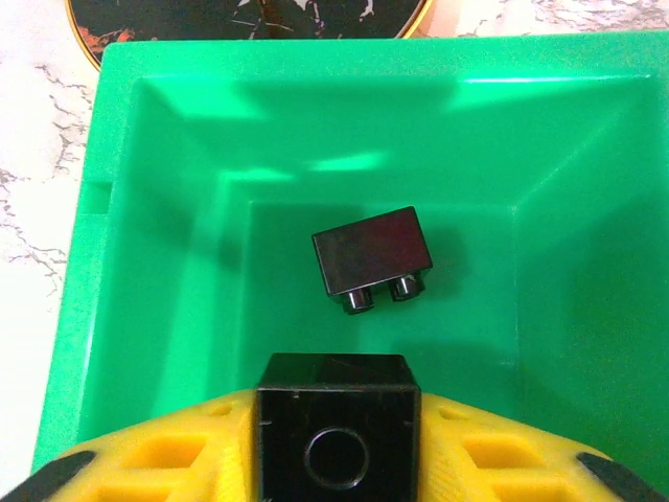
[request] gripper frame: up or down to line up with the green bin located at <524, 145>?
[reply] up
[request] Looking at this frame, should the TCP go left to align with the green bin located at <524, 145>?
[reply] No.
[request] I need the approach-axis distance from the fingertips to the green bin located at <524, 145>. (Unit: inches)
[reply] 1.4
